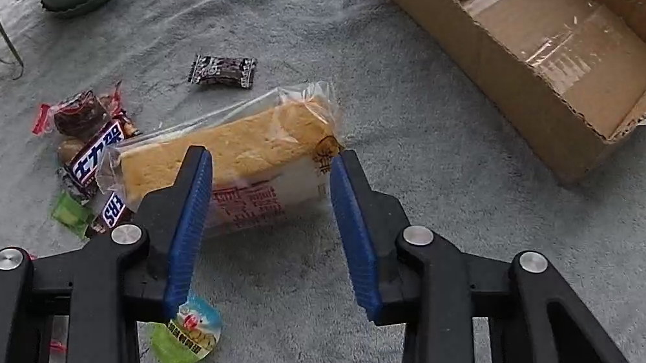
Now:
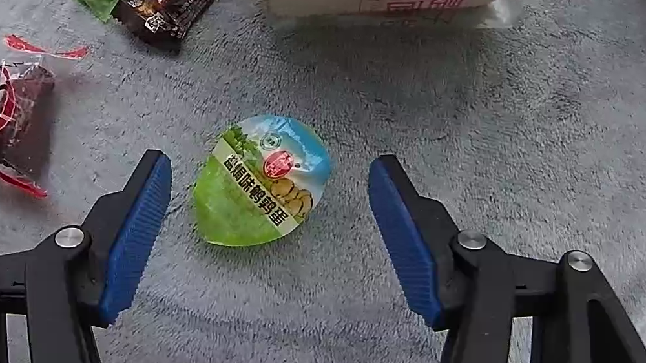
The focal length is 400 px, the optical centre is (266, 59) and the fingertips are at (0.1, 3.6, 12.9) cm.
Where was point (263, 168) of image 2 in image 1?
[183, 324]
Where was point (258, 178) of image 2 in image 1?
[181, 330]
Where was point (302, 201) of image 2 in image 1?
[208, 339]
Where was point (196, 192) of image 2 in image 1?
[153, 341]
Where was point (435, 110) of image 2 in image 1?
[288, 274]
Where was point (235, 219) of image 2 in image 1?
[175, 353]
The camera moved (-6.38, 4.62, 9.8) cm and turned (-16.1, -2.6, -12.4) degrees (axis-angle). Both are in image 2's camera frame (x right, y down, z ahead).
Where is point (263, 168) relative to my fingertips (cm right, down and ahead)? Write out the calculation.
In image 1: (183, 324)
Lens distortion: too large to triangulate
Depth ≈ 12.7 cm
Right of the camera = (x − centre x) × depth ÷ focal length = (263 − 266) × 12.7 ÷ 400 = -0.1 cm
Down from the camera = (y − centre y) × depth ÷ focal length = (168 − 59) × 12.7 ÷ 400 = 3.5 cm
From the fingertips = (right, down, depth) − fingertips = (-0.1, 3.5, 12.7) − (0.1, 3.6, 12.9) = (-0.2, -0.1, -0.2) cm
If I closed now, would that point be between the fingertips? yes
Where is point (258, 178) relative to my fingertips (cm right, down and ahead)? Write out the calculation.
In image 1: (181, 330)
Lens distortion: too large to triangulate
Depth ≈ 12.6 cm
Right of the camera ≈ -0.3 cm
Down from the camera ≈ 3.9 cm
From the fingertips = (right, down, depth) − fingertips = (-0.3, 3.9, 12.6) − (0.1, 3.6, 12.9) = (-0.4, 0.3, -0.3) cm
If I closed now, would that point be between the fingertips? yes
